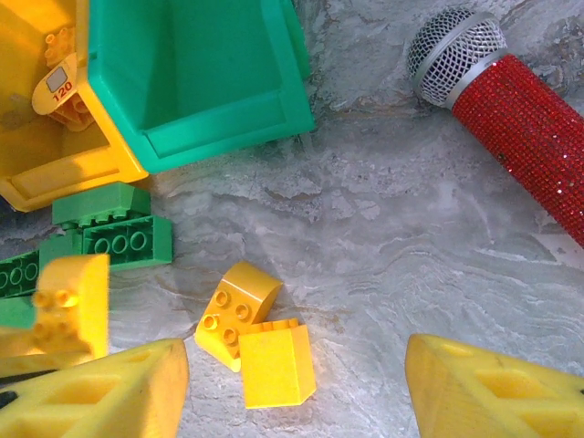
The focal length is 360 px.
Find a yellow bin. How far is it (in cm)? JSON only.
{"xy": [37, 150], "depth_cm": 29.1}
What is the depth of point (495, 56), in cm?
17.3
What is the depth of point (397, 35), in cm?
24.0
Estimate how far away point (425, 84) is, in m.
0.191
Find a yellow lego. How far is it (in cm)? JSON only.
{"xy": [246, 292], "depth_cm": 21.6}
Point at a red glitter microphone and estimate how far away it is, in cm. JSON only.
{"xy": [463, 68], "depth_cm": 17.6}
